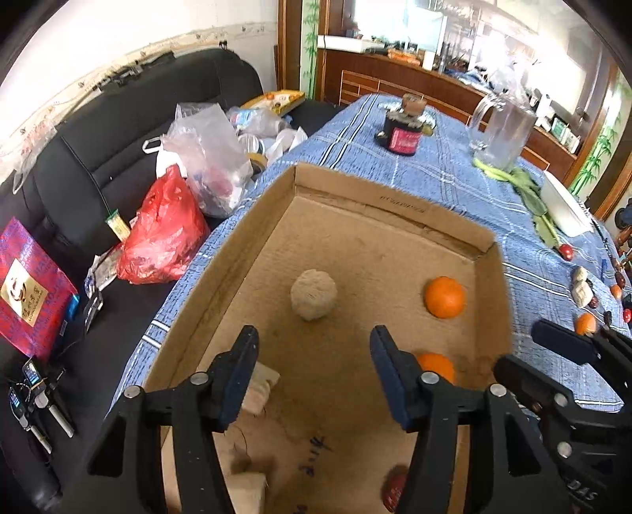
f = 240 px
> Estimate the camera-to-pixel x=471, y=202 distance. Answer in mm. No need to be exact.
about 261 millimeters
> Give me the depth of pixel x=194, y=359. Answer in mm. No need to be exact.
about 131 millimeters
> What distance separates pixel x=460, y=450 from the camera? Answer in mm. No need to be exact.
about 111 millimeters
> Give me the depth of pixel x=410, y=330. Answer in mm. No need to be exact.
about 162 millimeters
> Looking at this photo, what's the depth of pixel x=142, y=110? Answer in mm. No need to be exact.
about 545 millimeters
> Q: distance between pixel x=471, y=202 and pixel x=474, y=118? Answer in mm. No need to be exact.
about 161 millimeters
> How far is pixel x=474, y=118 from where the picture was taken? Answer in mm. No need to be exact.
about 272 millimeters
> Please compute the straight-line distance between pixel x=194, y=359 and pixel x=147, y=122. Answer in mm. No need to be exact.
about 869 millimeters
